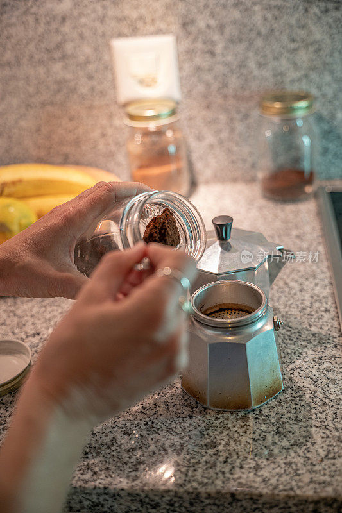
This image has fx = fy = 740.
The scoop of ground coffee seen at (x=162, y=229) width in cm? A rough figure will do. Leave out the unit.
3
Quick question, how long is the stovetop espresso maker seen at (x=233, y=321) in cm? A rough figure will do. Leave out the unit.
16
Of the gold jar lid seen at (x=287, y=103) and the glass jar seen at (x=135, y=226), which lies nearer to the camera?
glass jar
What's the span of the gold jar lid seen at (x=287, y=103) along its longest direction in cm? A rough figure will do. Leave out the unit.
6
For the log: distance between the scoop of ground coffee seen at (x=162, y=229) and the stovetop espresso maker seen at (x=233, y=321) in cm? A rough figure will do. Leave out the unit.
11
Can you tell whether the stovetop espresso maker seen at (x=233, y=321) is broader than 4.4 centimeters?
Yes.
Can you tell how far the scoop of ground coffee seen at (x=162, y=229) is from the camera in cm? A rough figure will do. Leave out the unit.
67
